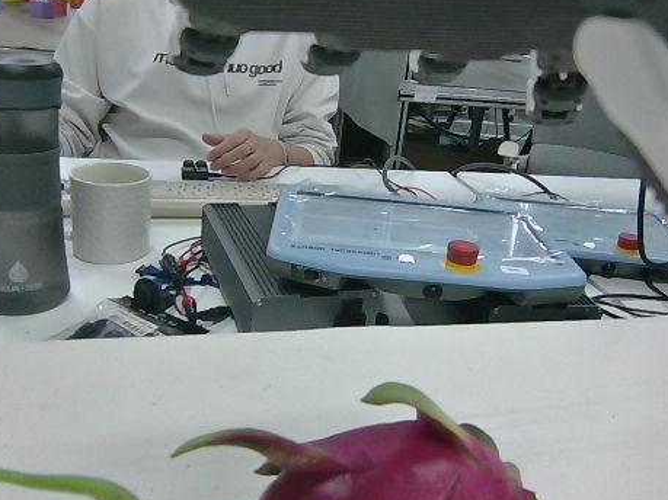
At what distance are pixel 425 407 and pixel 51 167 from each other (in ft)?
1.576

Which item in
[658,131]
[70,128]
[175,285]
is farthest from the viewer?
[70,128]

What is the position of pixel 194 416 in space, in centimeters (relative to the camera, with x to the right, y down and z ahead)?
(-8.1, 9.7, 40.7)

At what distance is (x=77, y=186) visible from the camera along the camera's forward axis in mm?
731

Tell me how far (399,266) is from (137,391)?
0.261 m

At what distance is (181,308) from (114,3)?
2.676ft

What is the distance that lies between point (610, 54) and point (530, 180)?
1199mm

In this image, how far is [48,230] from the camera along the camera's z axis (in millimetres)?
636

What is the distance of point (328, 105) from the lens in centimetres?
140.4

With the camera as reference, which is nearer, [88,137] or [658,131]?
[658,131]

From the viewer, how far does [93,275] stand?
738 mm

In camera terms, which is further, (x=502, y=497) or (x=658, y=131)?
(x=502, y=497)

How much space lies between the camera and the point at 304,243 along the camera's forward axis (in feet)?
2.080

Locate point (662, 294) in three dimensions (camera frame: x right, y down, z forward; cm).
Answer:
(40.6, 5.5, 81.3)

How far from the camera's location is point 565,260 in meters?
0.648

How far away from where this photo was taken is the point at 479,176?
1.240m

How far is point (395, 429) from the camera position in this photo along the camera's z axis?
26.2 cm

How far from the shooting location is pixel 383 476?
235 mm

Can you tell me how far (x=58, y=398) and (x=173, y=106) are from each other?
0.963 metres

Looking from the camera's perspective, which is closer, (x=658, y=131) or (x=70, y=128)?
(x=658, y=131)

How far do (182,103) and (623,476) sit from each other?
109.0 cm

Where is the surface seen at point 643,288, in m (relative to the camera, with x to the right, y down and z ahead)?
(0.391, 0.049, 0.831)

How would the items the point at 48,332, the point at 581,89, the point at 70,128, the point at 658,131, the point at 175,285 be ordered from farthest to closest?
the point at 70,128
the point at 175,285
the point at 48,332
the point at 581,89
the point at 658,131
